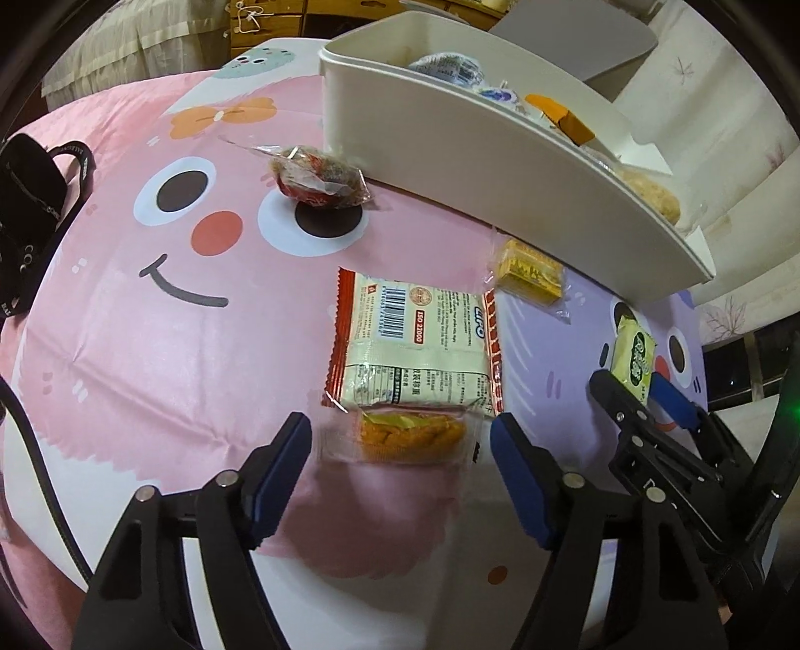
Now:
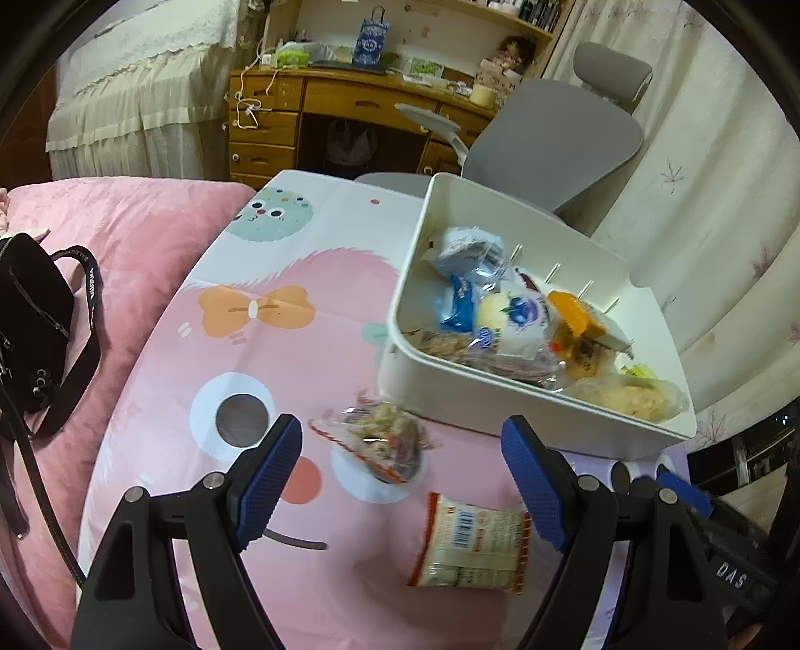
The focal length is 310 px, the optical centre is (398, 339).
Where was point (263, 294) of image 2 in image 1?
[231, 105]
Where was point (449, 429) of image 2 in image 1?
[401, 196]
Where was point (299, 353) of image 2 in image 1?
[252, 137]
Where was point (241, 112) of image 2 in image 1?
[242, 19]
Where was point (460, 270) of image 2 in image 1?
hidden
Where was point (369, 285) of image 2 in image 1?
hidden
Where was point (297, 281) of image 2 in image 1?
[266, 95]
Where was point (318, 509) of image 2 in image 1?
[230, 257]
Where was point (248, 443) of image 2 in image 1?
[180, 207]
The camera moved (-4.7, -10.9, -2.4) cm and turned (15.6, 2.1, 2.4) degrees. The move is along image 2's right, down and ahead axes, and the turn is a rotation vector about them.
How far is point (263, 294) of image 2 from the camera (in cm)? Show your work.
Same point in image 1: (231, 105)
Lens distortion: too large to triangulate
Estimated depth ~ 26.2 cm
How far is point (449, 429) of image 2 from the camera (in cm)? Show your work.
Same point in image 1: (401, 196)
Lens distortion: too large to triangulate
Estimated depth ~ 23.1 cm
